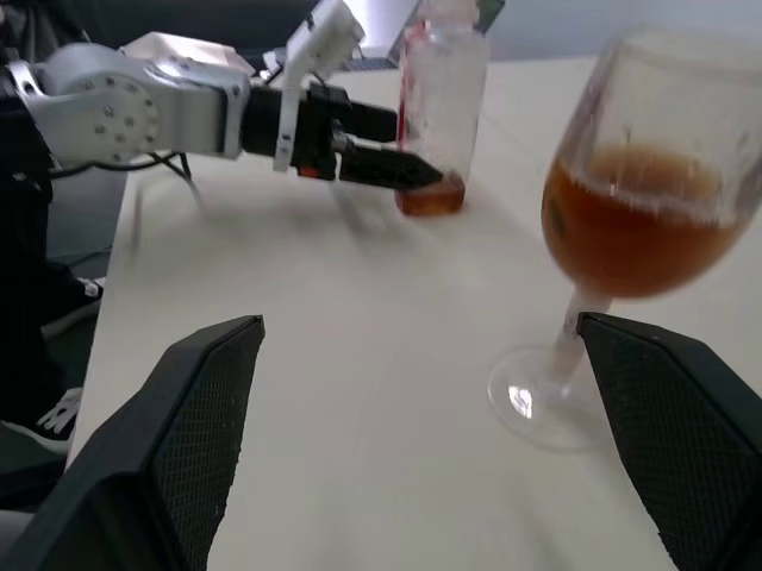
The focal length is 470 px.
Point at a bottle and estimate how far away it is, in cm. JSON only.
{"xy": [445, 54], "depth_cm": 30.4}
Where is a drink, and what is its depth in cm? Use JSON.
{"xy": [631, 226], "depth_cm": 15.0}
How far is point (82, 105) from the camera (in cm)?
27.2
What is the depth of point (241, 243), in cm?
33.6
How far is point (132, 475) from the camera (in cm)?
5.6
